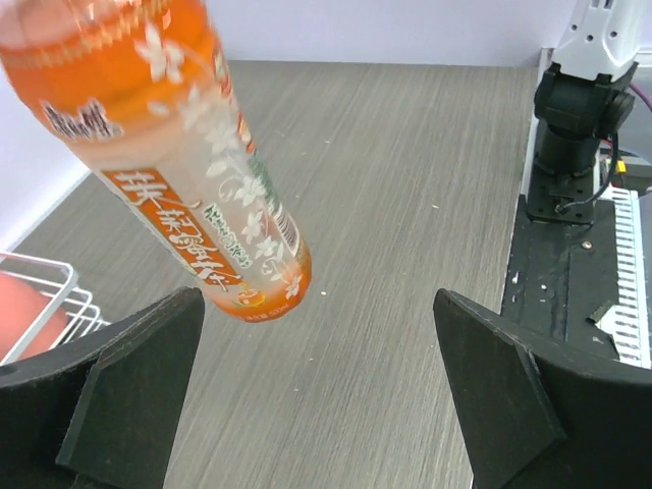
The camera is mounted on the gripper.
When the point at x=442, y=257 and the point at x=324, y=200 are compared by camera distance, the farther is the point at x=324, y=200.
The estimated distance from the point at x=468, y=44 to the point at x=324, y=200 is 43.7 cm.
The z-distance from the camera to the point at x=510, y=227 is 47.8 cm.
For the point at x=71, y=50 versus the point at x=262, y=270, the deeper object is the point at x=262, y=270.
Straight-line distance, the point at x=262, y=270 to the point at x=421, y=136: 48.7 cm.
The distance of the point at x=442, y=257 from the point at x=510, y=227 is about 9.3 cm.
